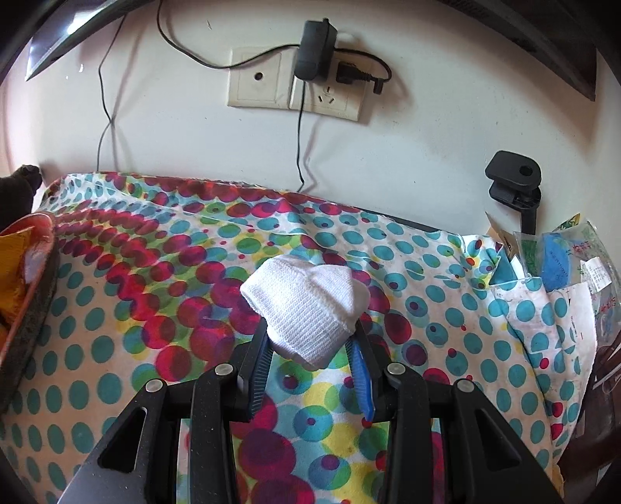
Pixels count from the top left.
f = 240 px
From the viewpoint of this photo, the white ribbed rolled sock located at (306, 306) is 9cm away.
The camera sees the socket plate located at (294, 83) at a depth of 22cm.
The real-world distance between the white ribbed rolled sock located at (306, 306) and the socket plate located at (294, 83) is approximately 27cm.
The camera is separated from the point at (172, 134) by 28cm.
